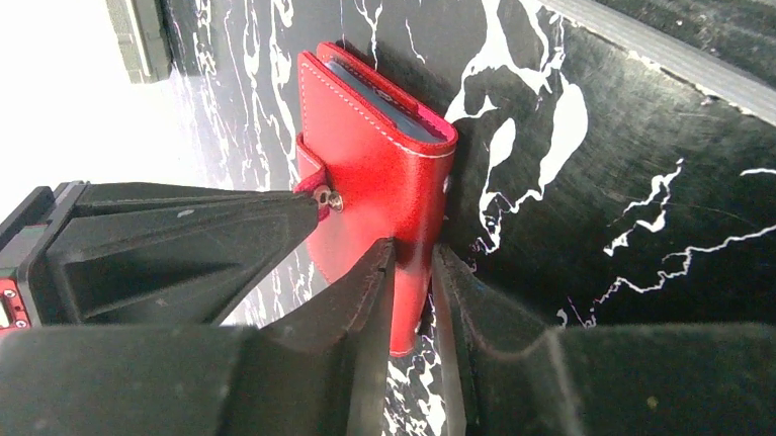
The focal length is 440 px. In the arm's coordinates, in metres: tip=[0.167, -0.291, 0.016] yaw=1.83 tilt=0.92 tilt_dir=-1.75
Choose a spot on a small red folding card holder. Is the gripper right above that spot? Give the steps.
Small red folding card holder: at (366, 157)
Spot straight below the gripper: (412, 249)
Offset right in the image: about -0.013 m
Offset up in the image: about 0.031 m
Image right, in the arm's axes = (cos(yaw), sin(yaw)) = (cos(1.83), sin(1.83)) = (-0.256, 0.967)
Image up, in the arm's axes = (-sin(yaw), cos(yaw)) = (-0.967, -0.256)
Move = offset right * image right + offset up * image up = -0.013 * (-0.256, 0.967) + 0.031 * (-0.967, -0.256) = (-0.027, -0.021) m
New position = tip + move = (0.167, -0.291) + (-0.027, -0.021) = (0.140, -0.312) m
Distance to move = sqrt((-0.027)^2 + (-0.021)^2) = 0.034 m
Lined up (within 0.02 m)? 0.034 >= 0.02, so no
